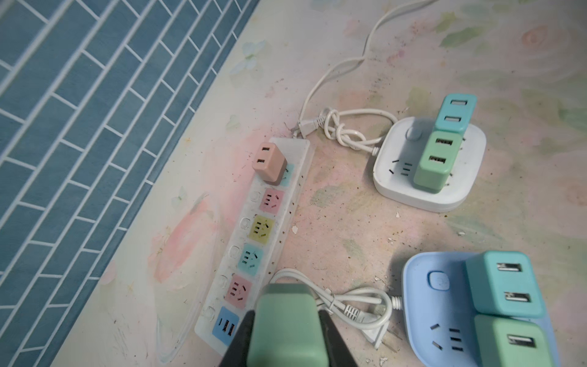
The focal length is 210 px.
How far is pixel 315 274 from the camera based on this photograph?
274mm

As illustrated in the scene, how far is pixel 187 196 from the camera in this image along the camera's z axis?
0.44 m

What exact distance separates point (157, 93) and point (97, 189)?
9.58 inches

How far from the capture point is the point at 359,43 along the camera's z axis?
390 mm

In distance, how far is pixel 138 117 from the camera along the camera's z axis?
47.4 cm

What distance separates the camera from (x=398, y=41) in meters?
0.35

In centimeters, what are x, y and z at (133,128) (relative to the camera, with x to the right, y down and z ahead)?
(-35.0, -14.5, 47.0)

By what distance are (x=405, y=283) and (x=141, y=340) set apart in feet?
1.43

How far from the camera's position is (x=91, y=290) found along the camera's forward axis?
0.48m

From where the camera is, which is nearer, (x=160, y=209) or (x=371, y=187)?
(x=371, y=187)

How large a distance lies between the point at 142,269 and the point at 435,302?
50.0 cm

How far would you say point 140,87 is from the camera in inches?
18.21

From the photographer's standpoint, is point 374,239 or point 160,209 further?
point 160,209

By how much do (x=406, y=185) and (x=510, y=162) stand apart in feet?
0.38

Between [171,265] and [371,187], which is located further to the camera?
[171,265]

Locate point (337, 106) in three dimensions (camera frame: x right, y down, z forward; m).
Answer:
(0.089, -0.146, 0.358)

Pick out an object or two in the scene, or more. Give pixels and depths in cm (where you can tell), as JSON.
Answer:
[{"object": "blue usb panel", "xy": [227, 324], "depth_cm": 27.0}, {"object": "long power strip", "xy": [300, 165], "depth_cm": 31.1}, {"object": "white power block", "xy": [396, 181], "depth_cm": 24.6}, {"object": "green plug", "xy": [288, 337], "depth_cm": 6.8}, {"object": "coiled white cord", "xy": [349, 305]}, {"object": "tan plug", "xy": [269, 162], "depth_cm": 28.2}]

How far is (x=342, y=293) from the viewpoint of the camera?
0.25m
